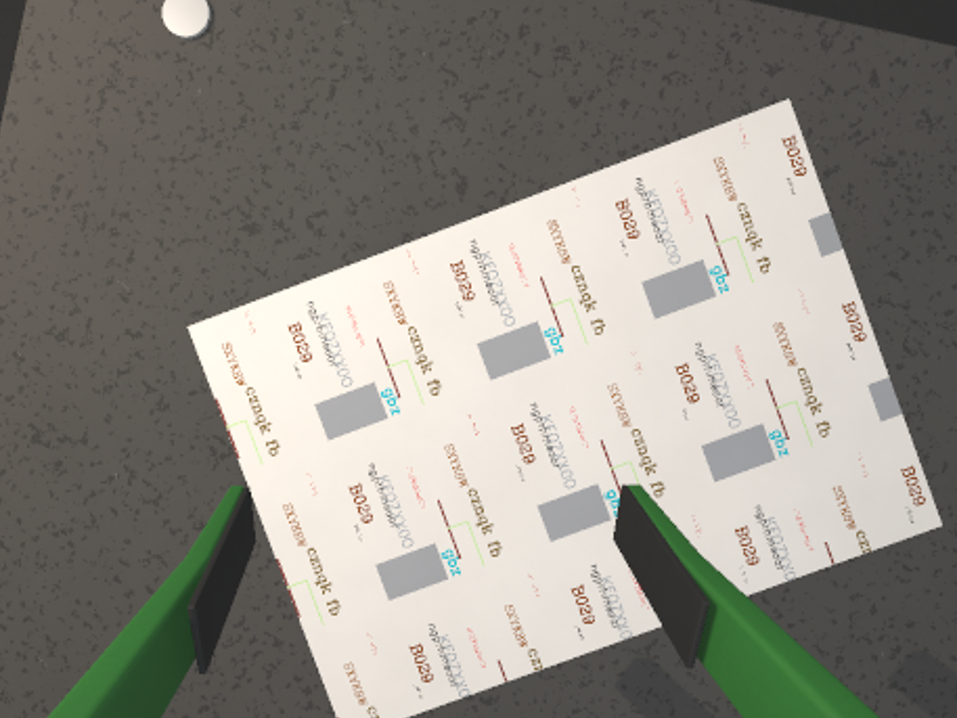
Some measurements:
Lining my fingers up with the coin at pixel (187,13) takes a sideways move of 10.7 centimeters to the left.
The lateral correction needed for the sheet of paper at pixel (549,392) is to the right.
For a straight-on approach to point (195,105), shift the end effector 10.4 centimeters to the left and 11.6 centimeters up.
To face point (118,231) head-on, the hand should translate 14.2 centimeters to the left and 6.0 centimeters up.
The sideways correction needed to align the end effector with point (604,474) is 8.5 centimeters to the right.
